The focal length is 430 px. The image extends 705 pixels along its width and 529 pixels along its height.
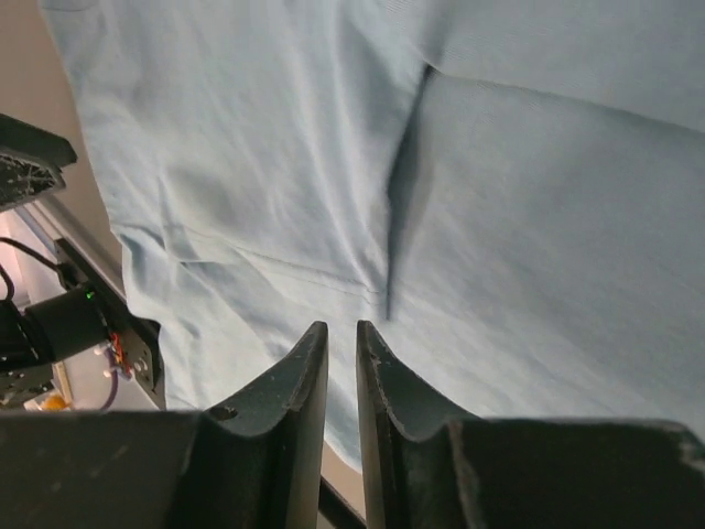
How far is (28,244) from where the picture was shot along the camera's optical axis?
562 millimetres

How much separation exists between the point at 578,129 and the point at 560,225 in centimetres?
2.9

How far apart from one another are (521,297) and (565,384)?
0.116 feet

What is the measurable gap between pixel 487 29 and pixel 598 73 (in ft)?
0.11

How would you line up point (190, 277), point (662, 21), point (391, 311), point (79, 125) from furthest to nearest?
1. point (79, 125)
2. point (190, 277)
3. point (391, 311)
4. point (662, 21)

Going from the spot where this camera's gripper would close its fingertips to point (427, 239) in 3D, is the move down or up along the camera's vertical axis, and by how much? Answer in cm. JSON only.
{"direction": "up", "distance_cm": 3.1}

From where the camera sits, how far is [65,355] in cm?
41.9

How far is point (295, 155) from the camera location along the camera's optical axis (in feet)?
0.61

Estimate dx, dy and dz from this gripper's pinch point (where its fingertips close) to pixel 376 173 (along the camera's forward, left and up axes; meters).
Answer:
(0.011, -0.012, 0.055)

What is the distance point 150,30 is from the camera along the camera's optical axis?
226mm

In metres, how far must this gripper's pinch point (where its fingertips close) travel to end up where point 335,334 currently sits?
0.08

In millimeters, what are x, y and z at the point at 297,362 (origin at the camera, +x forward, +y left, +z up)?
(102, 13, -22)

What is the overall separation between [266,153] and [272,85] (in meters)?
0.03

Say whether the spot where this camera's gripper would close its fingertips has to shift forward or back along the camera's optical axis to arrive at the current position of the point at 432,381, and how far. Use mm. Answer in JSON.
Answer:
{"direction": "forward", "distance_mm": 45}

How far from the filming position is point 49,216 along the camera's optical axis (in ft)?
1.57

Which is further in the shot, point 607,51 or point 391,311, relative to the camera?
point 391,311

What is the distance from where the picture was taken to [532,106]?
4.88 inches

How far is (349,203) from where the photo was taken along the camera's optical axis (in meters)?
0.17

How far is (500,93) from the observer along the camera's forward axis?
0.420 feet

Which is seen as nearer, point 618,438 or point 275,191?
point 618,438

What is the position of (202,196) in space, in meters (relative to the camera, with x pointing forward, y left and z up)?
(0.253, 0.088, 0.042)

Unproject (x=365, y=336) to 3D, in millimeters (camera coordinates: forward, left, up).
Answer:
(123, -4, -20)

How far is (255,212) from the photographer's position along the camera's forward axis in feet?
0.73

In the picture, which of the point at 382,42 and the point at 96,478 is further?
the point at 382,42

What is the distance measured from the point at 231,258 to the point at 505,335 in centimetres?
16.6

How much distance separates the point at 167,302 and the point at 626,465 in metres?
0.34

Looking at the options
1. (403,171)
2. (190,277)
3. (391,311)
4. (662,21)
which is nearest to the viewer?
(662,21)
